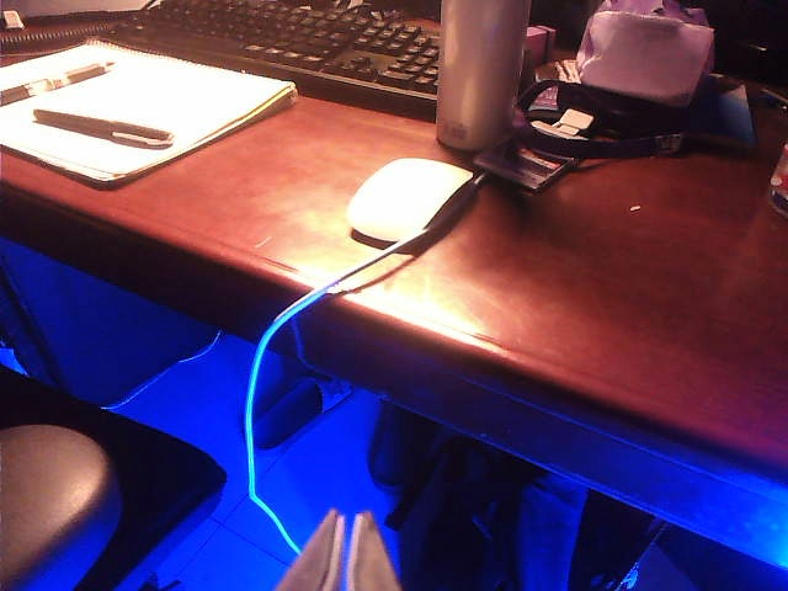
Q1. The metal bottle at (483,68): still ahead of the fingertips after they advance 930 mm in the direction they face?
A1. nope

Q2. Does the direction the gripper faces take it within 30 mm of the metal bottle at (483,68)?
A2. nope

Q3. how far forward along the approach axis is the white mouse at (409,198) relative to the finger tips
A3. Around 11.7 in forward.

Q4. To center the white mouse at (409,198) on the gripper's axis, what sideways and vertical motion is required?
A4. Go 0.4 in right and 1.8 in down.

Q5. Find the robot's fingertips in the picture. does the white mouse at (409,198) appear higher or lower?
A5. In the picture, the white mouse at (409,198) appears higher than the robot's fingertips.

